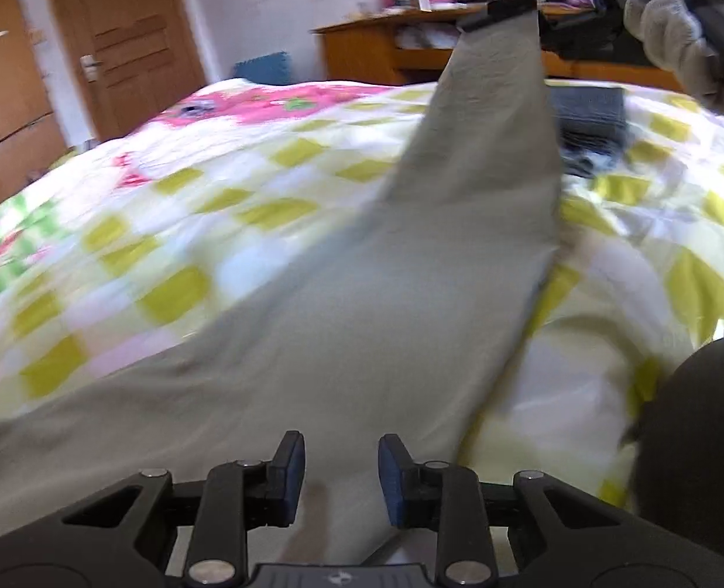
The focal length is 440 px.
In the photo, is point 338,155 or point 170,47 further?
point 170,47

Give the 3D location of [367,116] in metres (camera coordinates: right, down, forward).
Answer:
(0.011, -0.258, 0.595)

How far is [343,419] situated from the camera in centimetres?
16.8

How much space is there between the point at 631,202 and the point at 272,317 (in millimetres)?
285

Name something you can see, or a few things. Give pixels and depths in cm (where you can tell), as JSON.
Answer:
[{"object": "single pale grey-green cloth pants", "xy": [336, 333]}, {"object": "checked floral bedspread", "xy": [148, 240], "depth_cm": 38.2}]

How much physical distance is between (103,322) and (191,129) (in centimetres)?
57.4

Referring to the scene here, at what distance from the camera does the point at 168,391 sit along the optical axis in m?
0.207

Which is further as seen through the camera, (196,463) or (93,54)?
(93,54)

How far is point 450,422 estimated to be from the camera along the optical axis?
16.1 cm

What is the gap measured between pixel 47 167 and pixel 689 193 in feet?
7.730

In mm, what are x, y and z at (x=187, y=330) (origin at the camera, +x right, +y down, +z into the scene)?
(-111, 22, 260)

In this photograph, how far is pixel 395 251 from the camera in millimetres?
251

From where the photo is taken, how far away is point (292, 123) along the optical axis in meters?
0.652

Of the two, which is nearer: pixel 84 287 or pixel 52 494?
pixel 52 494

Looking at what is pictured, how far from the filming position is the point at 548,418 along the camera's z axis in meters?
0.156

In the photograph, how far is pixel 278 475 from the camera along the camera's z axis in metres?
0.094

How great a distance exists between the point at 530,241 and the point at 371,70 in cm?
138.0

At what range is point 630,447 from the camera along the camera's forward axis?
5.55 inches
